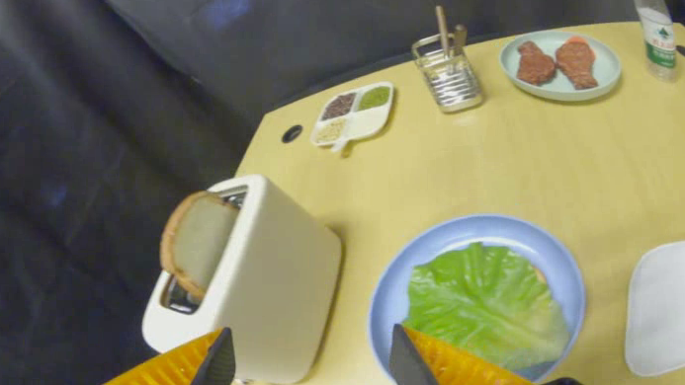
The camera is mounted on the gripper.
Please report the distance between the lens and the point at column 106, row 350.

52.7 centimeters.

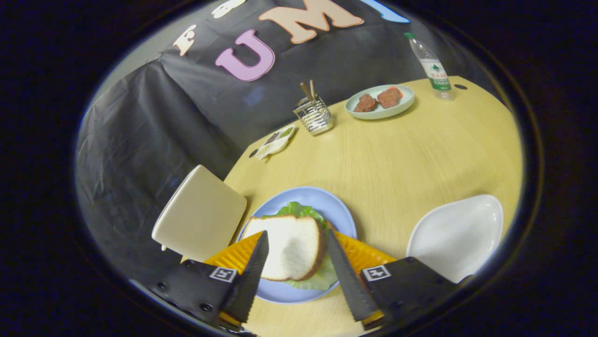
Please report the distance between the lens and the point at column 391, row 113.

28.5 centimeters.

